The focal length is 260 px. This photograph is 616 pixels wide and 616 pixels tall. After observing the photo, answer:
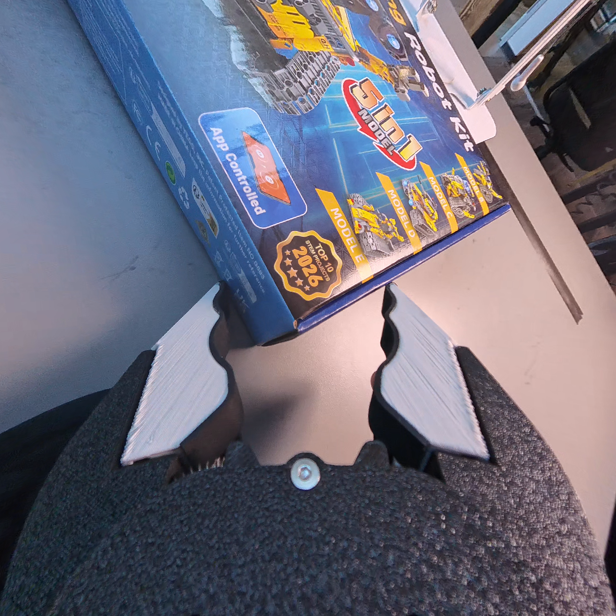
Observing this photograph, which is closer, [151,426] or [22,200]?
[151,426]

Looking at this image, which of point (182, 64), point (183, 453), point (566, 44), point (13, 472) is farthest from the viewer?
point (566, 44)

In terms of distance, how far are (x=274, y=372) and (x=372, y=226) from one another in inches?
3.88

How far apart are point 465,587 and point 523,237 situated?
415 millimetres

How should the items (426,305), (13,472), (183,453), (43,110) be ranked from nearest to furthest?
(183,453) < (13,472) < (43,110) < (426,305)

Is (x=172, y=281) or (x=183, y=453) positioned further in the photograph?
(x=172, y=281)

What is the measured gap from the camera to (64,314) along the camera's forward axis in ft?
0.387

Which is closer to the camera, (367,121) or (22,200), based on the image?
(22,200)

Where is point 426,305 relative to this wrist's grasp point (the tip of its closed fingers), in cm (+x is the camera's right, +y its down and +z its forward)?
(10.4, 1.2, 7.3)

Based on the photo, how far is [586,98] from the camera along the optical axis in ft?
5.075

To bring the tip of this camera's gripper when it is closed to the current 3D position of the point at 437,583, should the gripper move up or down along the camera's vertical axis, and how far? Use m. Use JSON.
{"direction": "down", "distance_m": 0.056}

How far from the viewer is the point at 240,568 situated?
40mm

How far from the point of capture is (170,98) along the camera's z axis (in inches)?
4.23

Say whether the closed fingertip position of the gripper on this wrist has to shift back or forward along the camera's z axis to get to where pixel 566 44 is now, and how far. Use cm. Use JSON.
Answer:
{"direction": "forward", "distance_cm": 229.1}

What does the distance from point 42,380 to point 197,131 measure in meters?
0.123

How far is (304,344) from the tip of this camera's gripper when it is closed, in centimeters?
4.0

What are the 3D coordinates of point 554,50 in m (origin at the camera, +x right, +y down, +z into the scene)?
(2.398, -2.498, 2.511)

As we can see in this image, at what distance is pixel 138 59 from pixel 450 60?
1.390ft

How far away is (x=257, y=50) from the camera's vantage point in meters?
0.129

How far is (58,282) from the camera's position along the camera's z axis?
0.120m

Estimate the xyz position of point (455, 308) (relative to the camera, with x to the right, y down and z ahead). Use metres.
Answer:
(0.138, 0.000, 0.242)

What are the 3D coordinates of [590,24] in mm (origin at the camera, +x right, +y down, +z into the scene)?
(3509, -3529, 3214)

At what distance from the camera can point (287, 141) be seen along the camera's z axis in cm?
12.5

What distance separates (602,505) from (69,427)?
1.509 feet

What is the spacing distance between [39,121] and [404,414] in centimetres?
21.2

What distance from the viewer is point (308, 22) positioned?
151mm

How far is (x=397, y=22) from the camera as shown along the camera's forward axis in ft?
0.658
